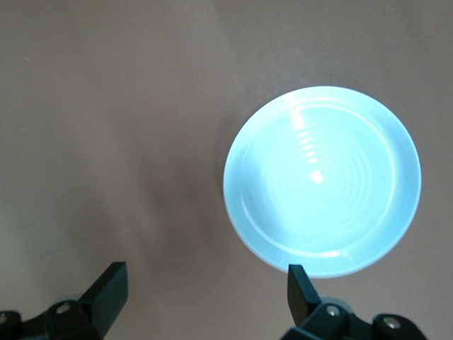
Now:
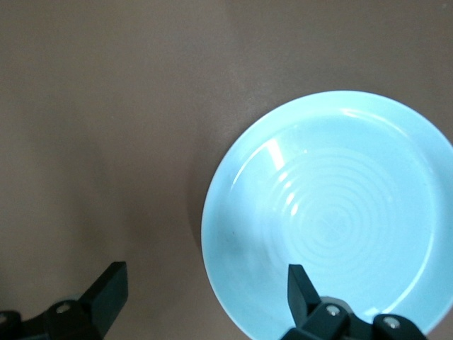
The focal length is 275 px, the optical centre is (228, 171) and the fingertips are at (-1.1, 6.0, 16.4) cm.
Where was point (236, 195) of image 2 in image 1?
[247, 163]
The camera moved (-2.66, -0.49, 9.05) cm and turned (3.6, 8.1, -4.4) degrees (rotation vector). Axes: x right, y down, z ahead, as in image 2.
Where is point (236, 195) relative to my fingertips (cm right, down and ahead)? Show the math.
In image 1: (247, 163)
Lens distortion: small
With the camera's turn undone = (247, 163) rotated by (-3.6, -8.1, 4.4) degrees = (208, 180)
Parallax in x = 208 - 236 = -28 px
Pixels from centre = 208 - 228 = -20 px
Depth = (focal length * move right - pixels from centre * move ahead) / parallax = (275 * (-2.66) - (-20) * 9.05) / (-28) = (-731.5 - (-181)) / (-28) = -550.5 / (-28) = 19.7 cm
Right of the camera = (x - centre x) * depth / focal length = (236 - 228) * 19.7 / 275 = 0.6 cm
Down from the camera = (y - centre y) * depth / focal length = (195 - 171) * 19.7 / 275 = 1.7 cm
From the fingertips = (right, down, depth) - fingertips = (0.6, 1.7, 19.7) - (-1.1, 6.0, 16.4) = (1.7, -4.3, 3.3) cm
Would closing now pinch that exact spot? no
